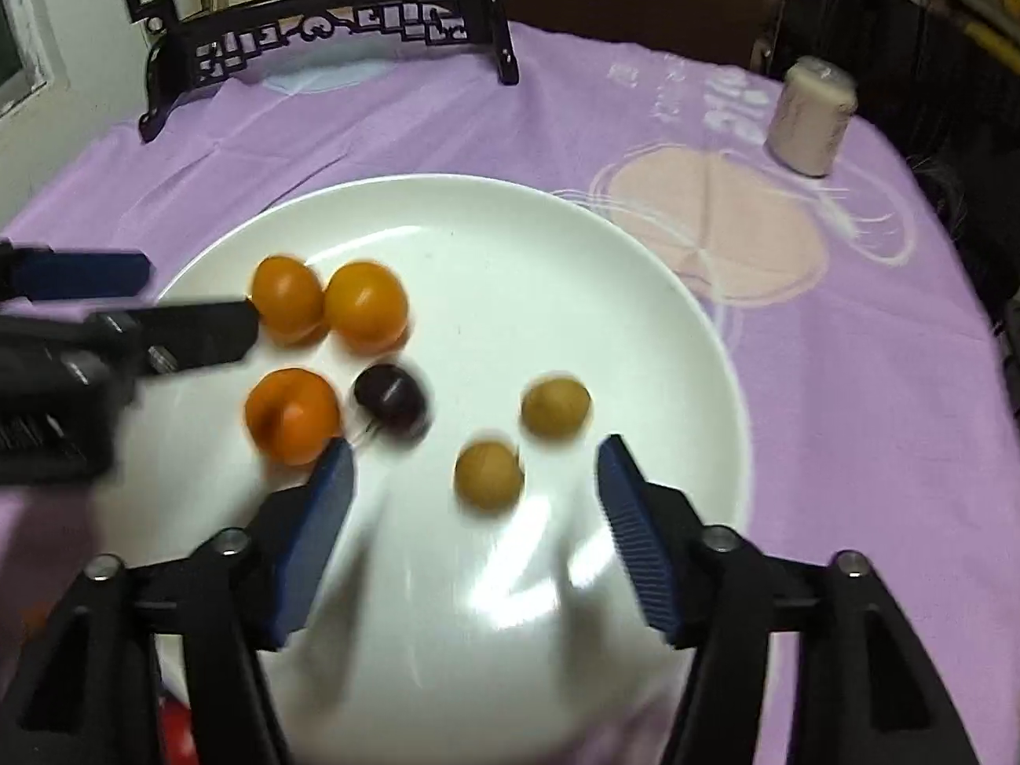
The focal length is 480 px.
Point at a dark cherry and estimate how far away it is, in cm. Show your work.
Location: (391, 397)
Opposite edges: (364, 370), (424, 429)
Size in pixels = sqrt((424 - 364)^2 + (429 - 370)^2) = 84 px
Real size ≈ 3.1 cm
Distance from the camera = focal length * real size / size in pixels = 480 * 3.1 / 84 = 17.7 cm
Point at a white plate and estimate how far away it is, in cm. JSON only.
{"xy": [461, 641], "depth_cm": 13.5}
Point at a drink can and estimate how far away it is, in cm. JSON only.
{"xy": [814, 112], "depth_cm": 28.3}
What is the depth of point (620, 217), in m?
0.28
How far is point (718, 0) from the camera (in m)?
0.76
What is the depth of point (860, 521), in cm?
14.9
